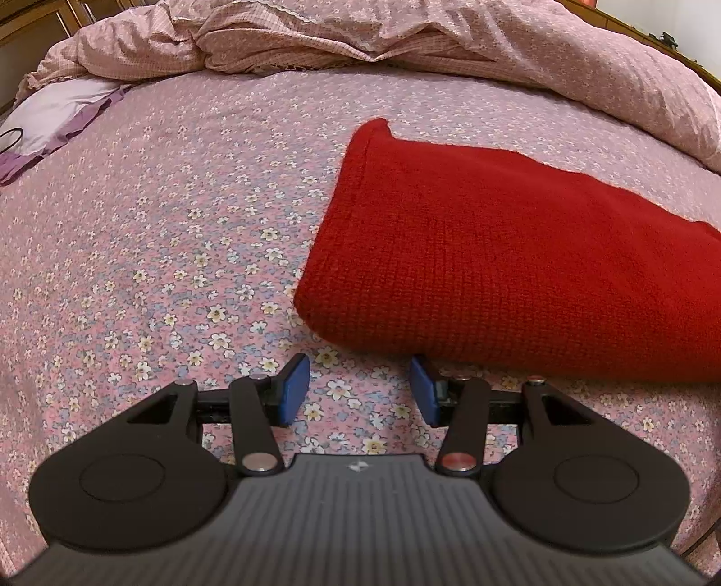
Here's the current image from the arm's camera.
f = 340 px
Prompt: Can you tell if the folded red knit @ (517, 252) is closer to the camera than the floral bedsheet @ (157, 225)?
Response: Yes

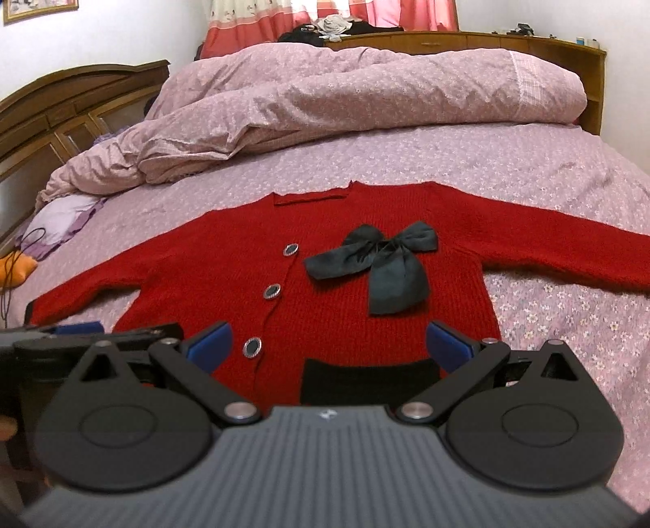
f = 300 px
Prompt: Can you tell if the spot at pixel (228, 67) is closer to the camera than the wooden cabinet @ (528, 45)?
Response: Yes

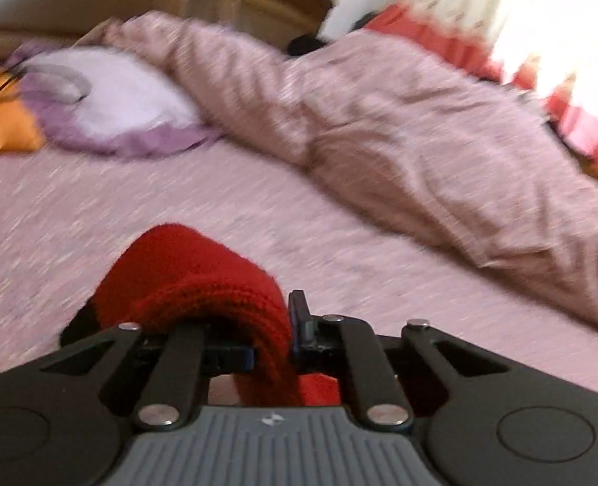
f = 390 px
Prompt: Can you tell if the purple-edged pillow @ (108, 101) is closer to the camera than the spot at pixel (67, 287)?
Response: No

